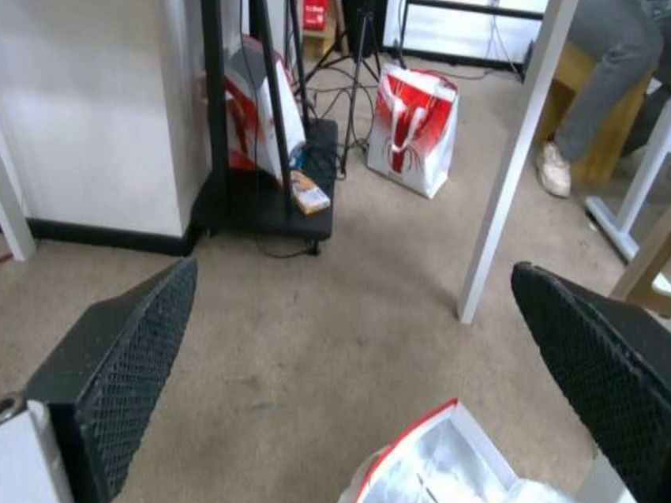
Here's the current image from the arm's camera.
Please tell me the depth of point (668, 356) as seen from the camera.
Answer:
About 8.0 cm from the camera.
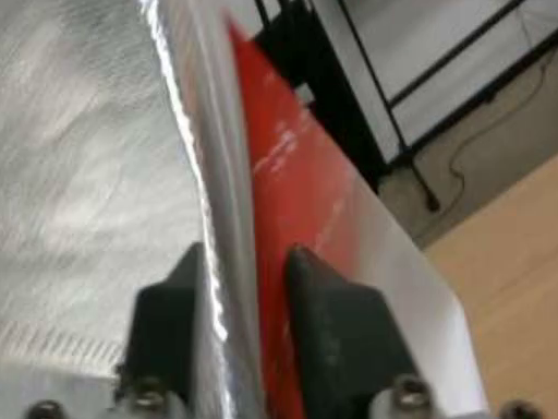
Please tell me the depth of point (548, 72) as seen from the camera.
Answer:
About 260.9 cm from the camera.
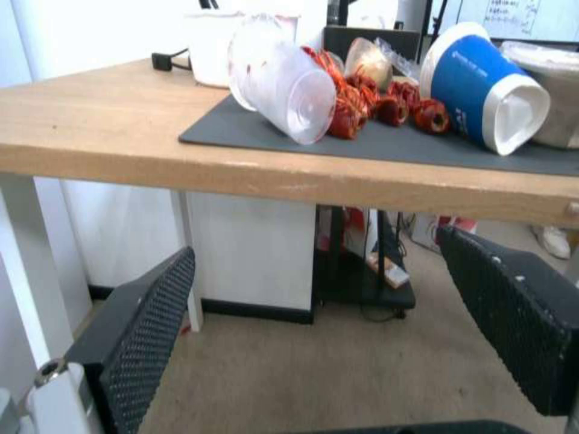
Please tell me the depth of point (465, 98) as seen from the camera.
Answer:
About 29.3 cm from the camera.
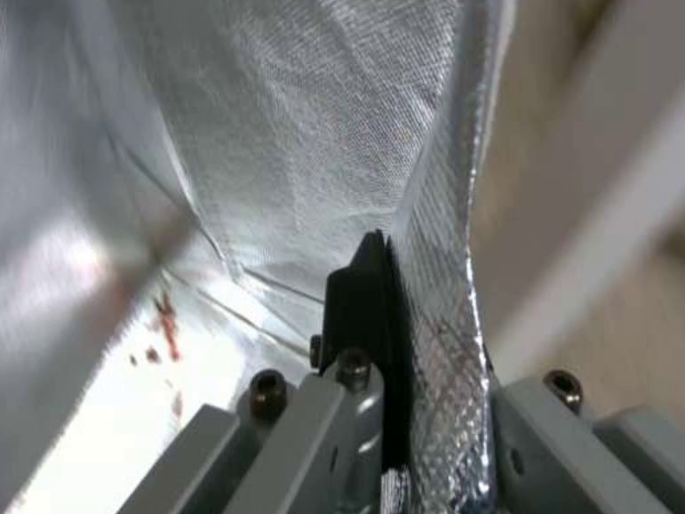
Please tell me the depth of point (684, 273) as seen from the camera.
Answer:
About 43.2 cm from the camera.
